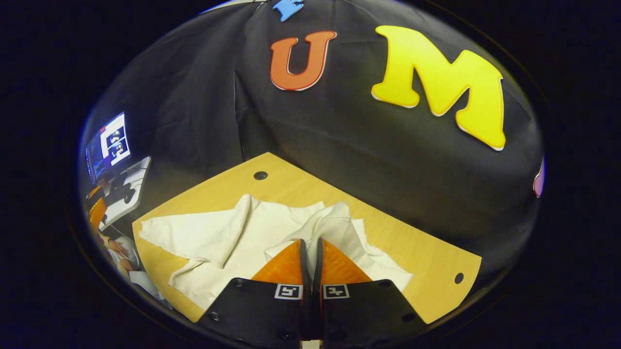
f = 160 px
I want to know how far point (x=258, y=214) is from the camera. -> 0.408 meters
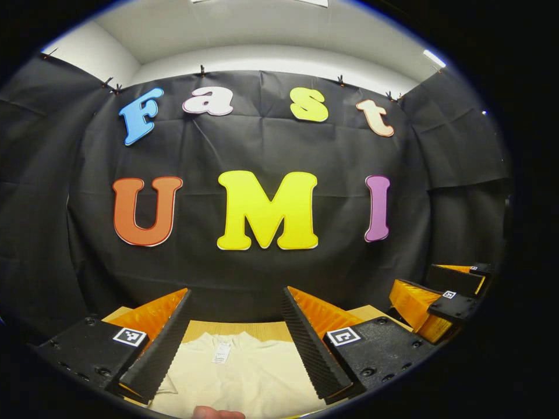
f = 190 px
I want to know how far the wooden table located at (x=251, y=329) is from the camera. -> 0.490 meters
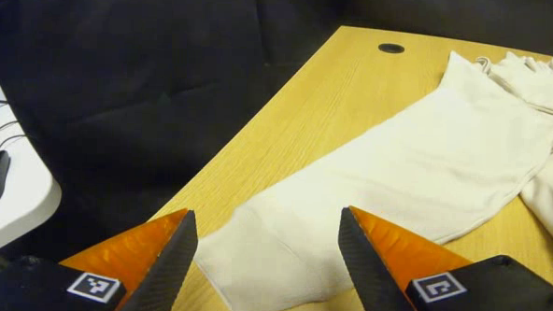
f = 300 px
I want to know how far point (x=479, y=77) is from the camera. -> 0.320 meters
